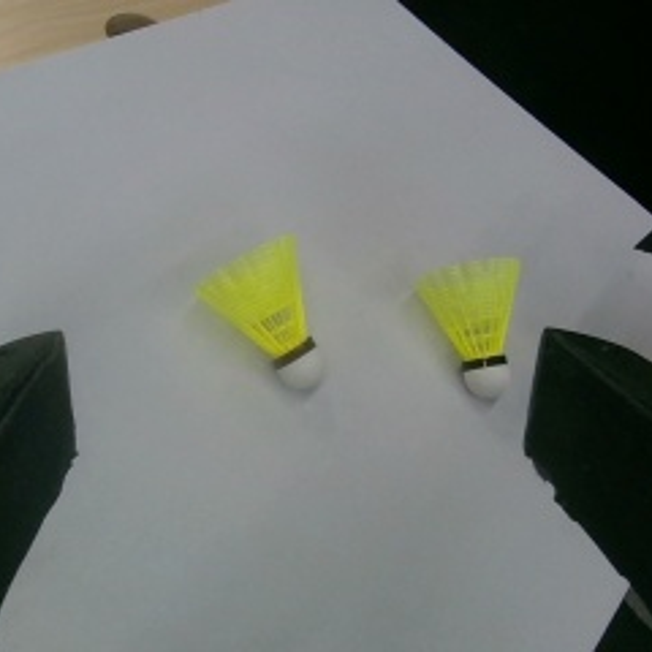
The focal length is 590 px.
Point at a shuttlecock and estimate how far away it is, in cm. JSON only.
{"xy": [468, 292], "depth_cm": 34.8}
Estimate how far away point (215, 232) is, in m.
0.378
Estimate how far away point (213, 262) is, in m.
0.367
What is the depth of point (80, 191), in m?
0.365
